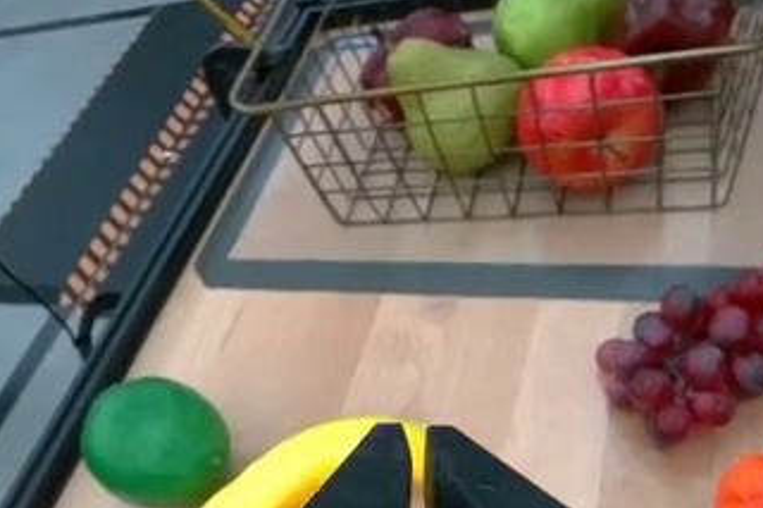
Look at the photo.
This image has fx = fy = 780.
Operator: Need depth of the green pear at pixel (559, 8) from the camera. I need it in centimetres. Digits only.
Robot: 48.8
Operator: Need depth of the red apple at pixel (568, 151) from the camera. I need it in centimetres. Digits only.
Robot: 42.9
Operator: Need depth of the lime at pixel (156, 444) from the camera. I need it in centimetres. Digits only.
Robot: 38.0
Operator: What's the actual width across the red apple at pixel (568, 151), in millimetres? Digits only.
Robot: 77
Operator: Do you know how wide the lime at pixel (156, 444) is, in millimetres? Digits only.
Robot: 76
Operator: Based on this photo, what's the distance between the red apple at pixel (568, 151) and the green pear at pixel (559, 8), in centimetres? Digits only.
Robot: 12.1
